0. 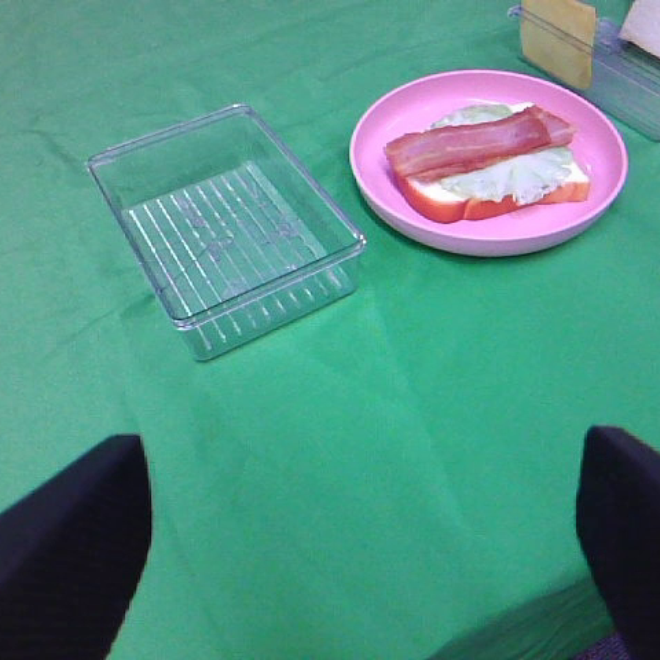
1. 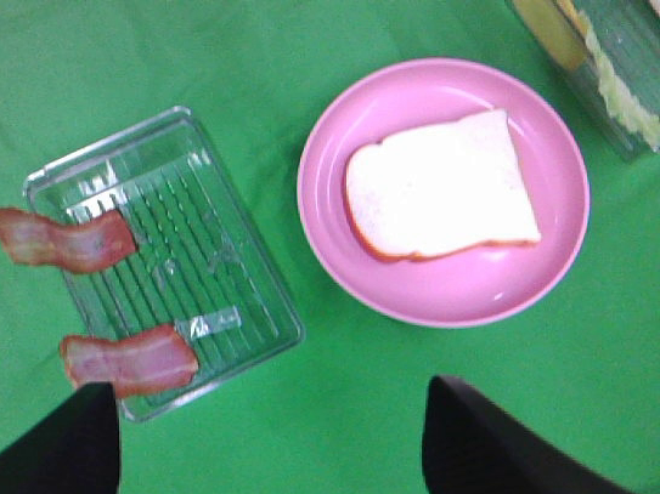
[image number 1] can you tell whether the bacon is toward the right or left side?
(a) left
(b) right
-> a
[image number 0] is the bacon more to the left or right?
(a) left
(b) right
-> b
